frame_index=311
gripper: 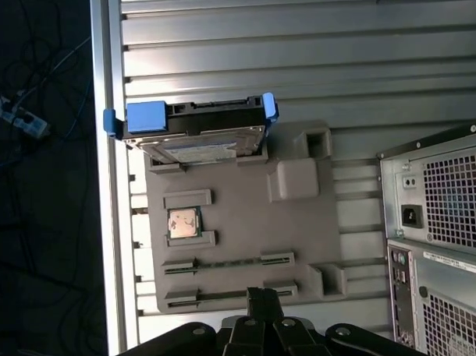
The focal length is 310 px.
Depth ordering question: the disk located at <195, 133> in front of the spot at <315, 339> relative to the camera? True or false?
false
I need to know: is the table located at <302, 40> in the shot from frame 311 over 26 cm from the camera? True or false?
true
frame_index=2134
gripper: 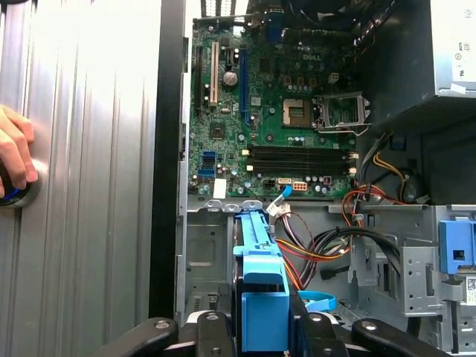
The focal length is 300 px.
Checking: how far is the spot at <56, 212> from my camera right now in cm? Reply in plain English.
The spot at <56, 212> sits about 39.3 cm away.
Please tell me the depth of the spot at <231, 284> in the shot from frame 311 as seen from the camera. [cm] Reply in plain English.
I'd estimate 35.3 cm.
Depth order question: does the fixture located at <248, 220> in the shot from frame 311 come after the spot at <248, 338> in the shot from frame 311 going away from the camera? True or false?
true
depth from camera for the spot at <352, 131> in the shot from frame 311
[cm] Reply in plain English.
37.3 cm from the camera.
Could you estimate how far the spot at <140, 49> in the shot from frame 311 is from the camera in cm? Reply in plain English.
I'd estimate 37.8 cm.
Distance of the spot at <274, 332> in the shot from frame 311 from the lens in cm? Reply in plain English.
Around 11.2 cm.
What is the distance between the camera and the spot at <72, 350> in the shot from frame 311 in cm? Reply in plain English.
Estimated at 115.1 cm.
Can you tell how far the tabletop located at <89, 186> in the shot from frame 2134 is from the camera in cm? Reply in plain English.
Around 40.0 cm.
